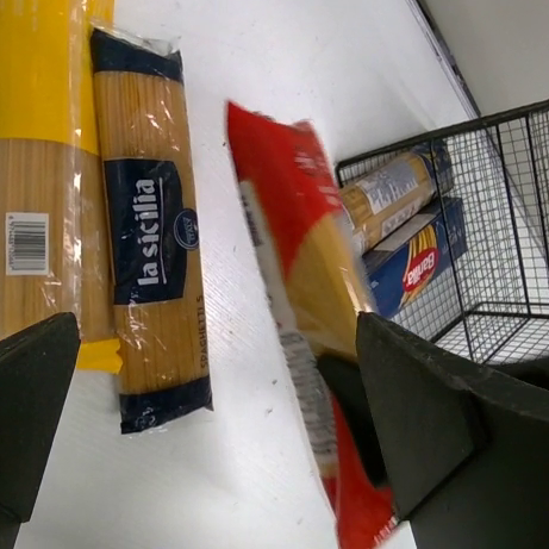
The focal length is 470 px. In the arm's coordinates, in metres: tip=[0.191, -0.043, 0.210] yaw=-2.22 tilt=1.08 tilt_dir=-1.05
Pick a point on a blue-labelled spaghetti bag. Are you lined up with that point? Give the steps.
Blue-labelled spaghetti bag: pixel (158, 298)
Going straight down, the gripper lands at: (46, 308)
Offset right in the picture ~ 0.070 m
Offset up in the picture ~ 0.008 m
Picture right, in the arm's axes = (cos(yaw), sin(yaw)) = (cos(-2.22), sin(-2.22)) = (-0.605, -0.797)
Picture up, in the arm's axes = (-sin(yaw), cos(yaw)) = (0.797, -0.605)
Move = offset right * picture right + offset up * picture up = 0.070 * (-0.605, -0.797) + 0.008 * (0.797, -0.605) = (-0.036, -0.061) m
Goal = tip + move = (0.191, -0.043) + (-0.036, -0.061) = (0.155, -0.104) m
Length of the move = sqrt((-0.036)**2 + (-0.061)**2) = 0.071 m
Lined up (within 0.02 m)? 0.071 >= 0.02, so no
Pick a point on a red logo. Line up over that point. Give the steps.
Red logo: pixel (423, 263)
Going straight down, the gripper lands at: (46, 308)
Offset right in the picture ~ 0.363 m
Offset up in the picture ~ 0.042 m
Picture right, in the arm's axes = (cos(yaw), sin(yaw)) = (cos(-2.22), sin(-2.22)) = (-0.605, -0.797)
Picture up, in the arm's axes = (-sin(yaw), cos(yaw)) = (0.797, -0.605)
Move = offset right * picture right + offset up * picture up = 0.363 * (-0.605, -0.797) + 0.042 * (0.797, -0.605) = (-0.186, -0.315) m
Goal = tip + move = (0.191, -0.043) + (-0.186, -0.315) = (0.005, -0.358) m
Length of the move = sqrt((-0.186)**2 + (-0.315)**2) = 0.366 m
Already lined up (within 0.02 m)? 0.366 >= 0.02, so no
